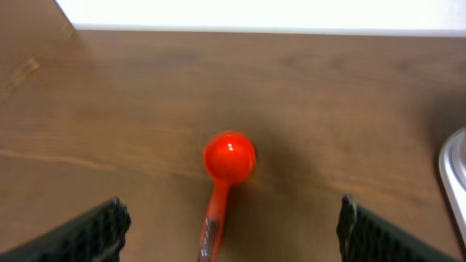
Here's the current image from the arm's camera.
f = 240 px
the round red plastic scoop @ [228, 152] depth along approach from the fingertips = 19 cm
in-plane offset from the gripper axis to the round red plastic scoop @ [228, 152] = left: 1 cm, down: 9 cm
